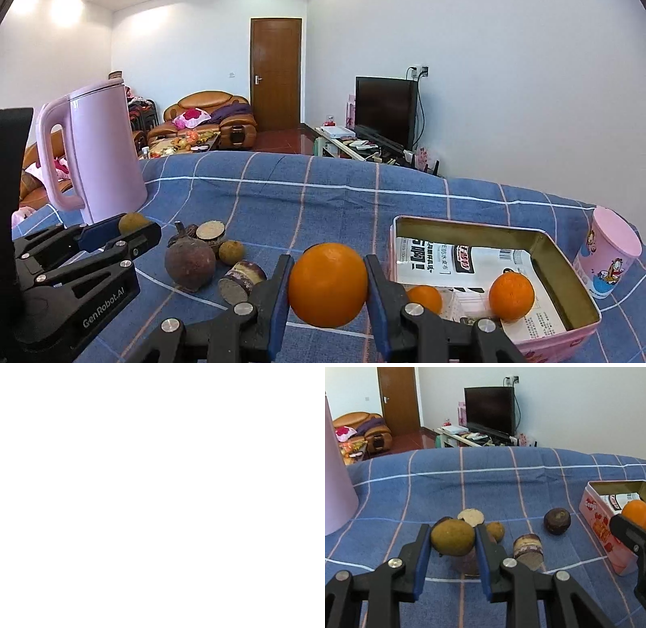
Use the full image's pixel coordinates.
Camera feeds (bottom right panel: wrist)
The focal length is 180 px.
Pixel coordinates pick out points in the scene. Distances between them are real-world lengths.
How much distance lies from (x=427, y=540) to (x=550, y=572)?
0.15 meters

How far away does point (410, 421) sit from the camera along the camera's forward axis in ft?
11.97

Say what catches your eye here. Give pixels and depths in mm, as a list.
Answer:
- brownish-green fruit (453, 537): 102 mm

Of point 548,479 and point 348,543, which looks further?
point 548,479

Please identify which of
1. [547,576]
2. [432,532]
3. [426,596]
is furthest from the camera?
[426,596]

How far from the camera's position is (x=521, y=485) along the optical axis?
28.6 centimetres

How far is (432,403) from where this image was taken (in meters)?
3.04

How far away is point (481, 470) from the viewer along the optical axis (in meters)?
0.29

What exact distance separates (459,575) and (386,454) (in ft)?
10.24

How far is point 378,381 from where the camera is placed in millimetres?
2764

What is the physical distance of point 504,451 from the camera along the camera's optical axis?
0.31 meters

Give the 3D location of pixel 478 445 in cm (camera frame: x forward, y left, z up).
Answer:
(158.5, 5.9, 47.9)

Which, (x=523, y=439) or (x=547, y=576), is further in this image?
(x=523, y=439)

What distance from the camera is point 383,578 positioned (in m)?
0.06

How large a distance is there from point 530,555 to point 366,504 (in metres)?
0.27

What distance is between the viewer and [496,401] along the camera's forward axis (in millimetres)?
1484

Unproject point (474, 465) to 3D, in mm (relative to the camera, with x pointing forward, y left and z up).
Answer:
(290, 18, 53)

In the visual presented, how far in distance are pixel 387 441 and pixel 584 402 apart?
294.1cm
